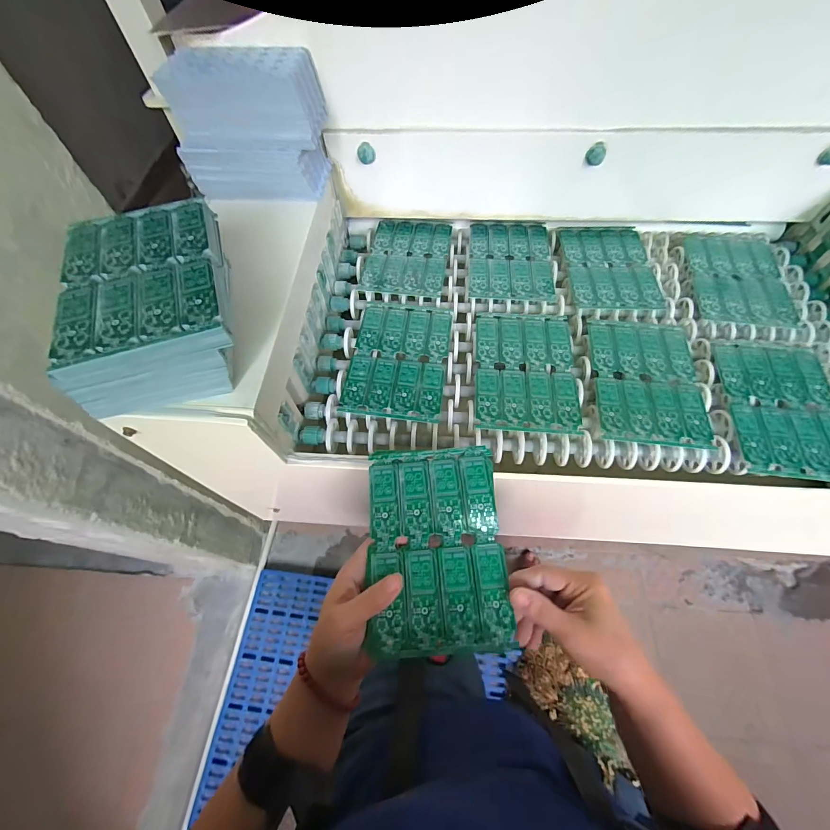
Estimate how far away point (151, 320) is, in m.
0.304
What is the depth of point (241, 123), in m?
0.403
